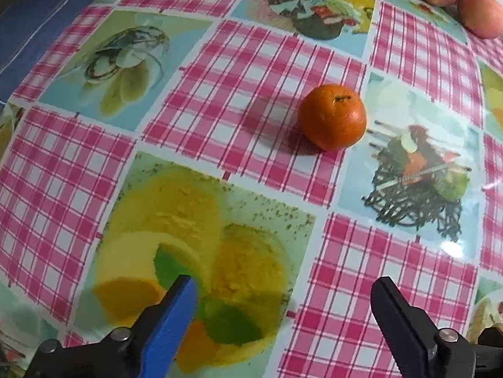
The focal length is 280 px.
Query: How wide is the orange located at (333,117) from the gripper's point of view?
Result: 3.9 centimeters
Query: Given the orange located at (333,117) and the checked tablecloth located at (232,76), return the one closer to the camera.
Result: The orange
